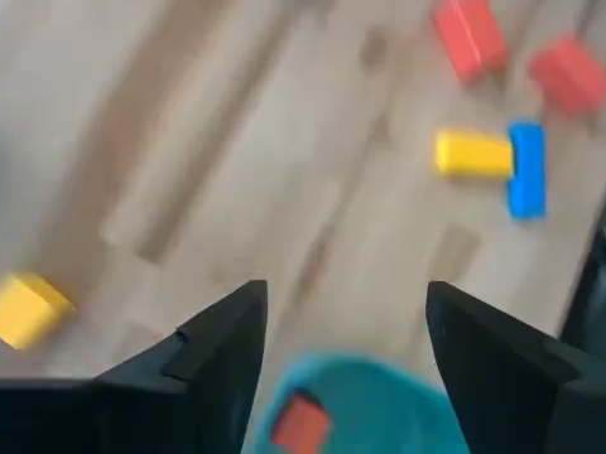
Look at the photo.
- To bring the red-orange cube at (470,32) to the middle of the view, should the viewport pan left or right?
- Right.
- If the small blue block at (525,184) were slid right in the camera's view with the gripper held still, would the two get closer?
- No.
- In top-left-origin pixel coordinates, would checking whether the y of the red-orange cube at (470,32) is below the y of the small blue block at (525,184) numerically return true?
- Yes.
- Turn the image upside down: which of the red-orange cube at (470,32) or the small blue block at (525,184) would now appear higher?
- The small blue block.
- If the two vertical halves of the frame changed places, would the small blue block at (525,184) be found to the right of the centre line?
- No.
